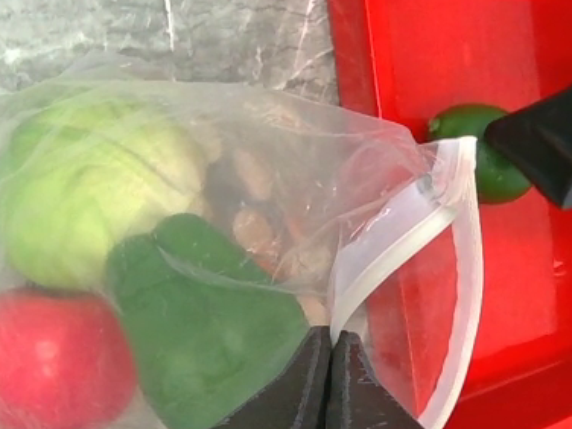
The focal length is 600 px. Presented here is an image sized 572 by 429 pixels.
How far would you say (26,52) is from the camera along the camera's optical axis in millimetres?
337

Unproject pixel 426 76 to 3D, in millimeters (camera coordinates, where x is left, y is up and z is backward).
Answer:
(-102, 99, -431)

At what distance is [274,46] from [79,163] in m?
0.154

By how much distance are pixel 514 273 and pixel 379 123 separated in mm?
203

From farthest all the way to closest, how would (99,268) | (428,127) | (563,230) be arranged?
(563,230) → (428,127) → (99,268)

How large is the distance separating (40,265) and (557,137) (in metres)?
0.265

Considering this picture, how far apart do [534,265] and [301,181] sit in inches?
8.61

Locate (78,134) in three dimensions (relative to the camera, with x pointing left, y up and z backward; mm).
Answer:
(98, 37, -302)

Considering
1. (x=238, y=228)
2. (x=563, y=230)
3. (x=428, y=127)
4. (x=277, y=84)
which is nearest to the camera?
(x=238, y=228)

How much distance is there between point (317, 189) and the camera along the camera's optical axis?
39.0 cm

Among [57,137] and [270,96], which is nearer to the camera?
[57,137]

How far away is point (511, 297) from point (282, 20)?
27.1 centimetres

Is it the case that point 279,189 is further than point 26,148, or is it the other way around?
point 279,189

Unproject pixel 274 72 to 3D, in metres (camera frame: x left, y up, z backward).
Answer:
(0.006, 0.089, -0.390)

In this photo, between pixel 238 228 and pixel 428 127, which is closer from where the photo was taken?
pixel 238 228

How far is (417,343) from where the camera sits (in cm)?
33.2

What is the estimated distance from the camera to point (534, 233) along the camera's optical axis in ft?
1.541

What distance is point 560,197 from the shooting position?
296 mm

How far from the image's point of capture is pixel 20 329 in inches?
10.79

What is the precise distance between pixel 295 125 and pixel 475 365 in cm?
23.0

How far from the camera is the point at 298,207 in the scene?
38.6 centimetres

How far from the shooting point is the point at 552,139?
1.007ft

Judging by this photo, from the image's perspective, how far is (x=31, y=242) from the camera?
291mm
